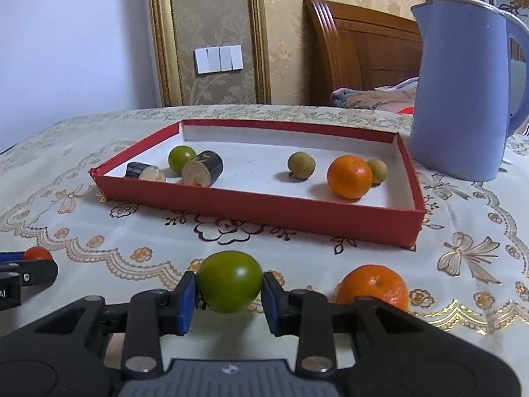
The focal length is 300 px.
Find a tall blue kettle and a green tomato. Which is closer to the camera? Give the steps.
Tall blue kettle: pixel (466, 91), depth ≈ 26.0 cm
Green tomato: pixel (229, 280), depth ≈ 13.2 cm
Comparison: 13.2 < 26.0
Closer: green tomato
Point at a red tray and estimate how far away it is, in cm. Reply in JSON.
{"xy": [257, 212], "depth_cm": 24.8}
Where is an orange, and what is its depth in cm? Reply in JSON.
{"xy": [374, 286], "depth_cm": 14.6}
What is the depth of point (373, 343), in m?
0.061
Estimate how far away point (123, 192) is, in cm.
30.1
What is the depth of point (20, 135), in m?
0.863
